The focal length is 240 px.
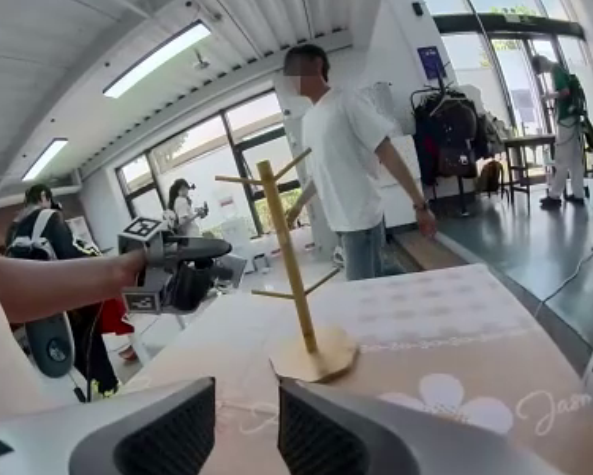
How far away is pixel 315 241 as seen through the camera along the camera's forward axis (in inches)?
127.64

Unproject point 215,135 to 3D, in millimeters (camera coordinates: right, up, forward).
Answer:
(-1326, 1783, 3839)

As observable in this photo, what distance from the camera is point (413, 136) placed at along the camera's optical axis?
303.5cm

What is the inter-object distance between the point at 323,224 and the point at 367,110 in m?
2.225

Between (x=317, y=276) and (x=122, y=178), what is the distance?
14.805 feet

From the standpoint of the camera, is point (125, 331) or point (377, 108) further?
point (377, 108)

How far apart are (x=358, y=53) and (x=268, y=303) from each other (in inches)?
145.44

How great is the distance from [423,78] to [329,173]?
299.6cm

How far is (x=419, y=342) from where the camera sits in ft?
1.234

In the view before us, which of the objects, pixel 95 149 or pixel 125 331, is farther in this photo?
pixel 95 149

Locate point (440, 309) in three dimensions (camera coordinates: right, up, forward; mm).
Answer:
(294, -137, 448)

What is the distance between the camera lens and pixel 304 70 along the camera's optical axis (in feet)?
3.440

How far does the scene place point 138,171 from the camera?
416.8 cm

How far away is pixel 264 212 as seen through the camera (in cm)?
403.0

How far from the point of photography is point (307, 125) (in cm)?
118.4

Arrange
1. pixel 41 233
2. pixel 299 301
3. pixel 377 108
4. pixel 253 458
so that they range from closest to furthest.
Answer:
pixel 253 458
pixel 299 301
pixel 41 233
pixel 377 108

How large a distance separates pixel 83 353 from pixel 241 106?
402.5 cm

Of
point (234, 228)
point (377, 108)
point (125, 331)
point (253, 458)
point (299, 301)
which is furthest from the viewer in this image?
point (234, 228)

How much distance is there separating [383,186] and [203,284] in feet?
9.267

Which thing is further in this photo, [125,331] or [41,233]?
[125,331]

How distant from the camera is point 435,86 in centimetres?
288.4

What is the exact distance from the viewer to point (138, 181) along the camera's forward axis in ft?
13.815

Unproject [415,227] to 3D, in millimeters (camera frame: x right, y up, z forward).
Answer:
(1494, 147, 2968)
